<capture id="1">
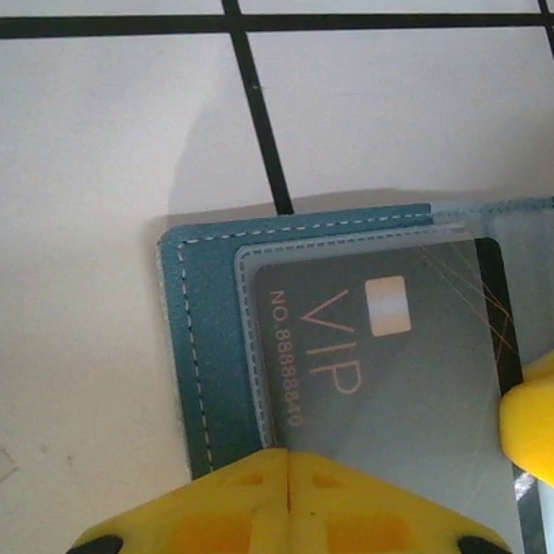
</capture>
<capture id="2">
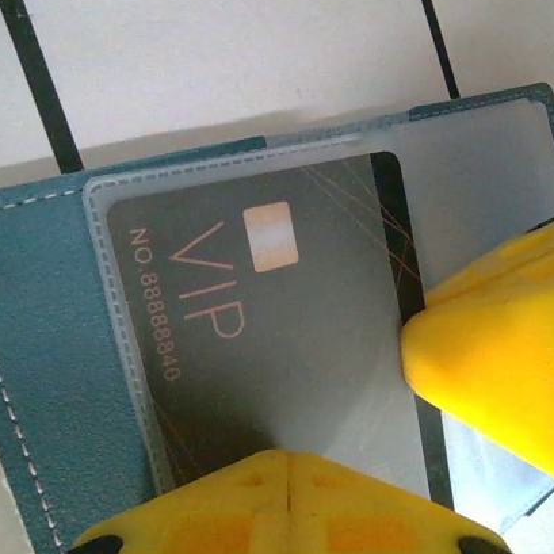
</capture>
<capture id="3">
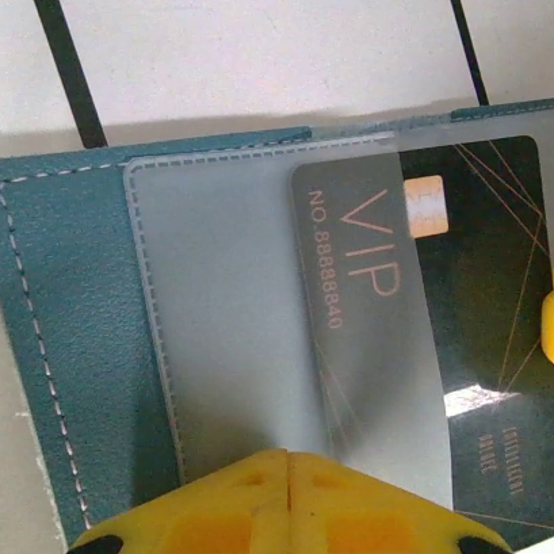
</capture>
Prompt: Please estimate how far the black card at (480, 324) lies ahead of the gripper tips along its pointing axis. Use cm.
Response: Roughly 1.9 centimetres ahead of the tips.

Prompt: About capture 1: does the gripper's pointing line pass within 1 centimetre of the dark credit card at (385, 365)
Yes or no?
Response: no

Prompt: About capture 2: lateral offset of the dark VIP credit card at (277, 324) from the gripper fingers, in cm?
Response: 0.1 centimetres to the left, approximately.

